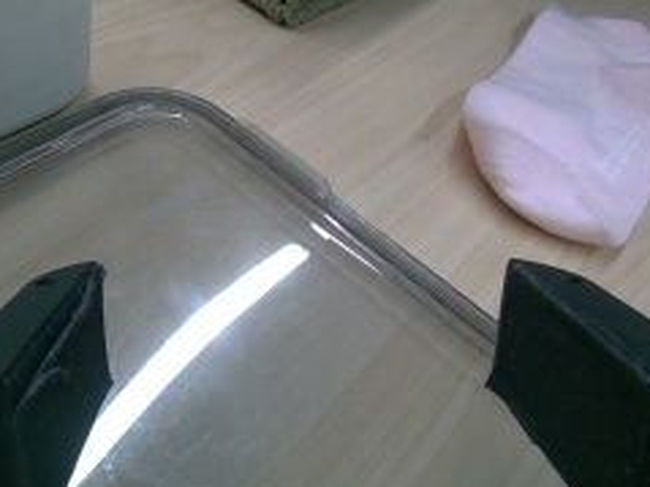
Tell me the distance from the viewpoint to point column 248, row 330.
161 mm
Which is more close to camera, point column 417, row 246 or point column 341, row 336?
point column 341, row 336
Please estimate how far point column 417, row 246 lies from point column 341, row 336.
48 mm
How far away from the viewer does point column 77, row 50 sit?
181 mm
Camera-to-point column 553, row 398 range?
89 mm
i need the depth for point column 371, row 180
215 mm
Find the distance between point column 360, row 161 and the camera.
219 mm
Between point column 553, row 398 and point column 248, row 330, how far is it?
90 mm
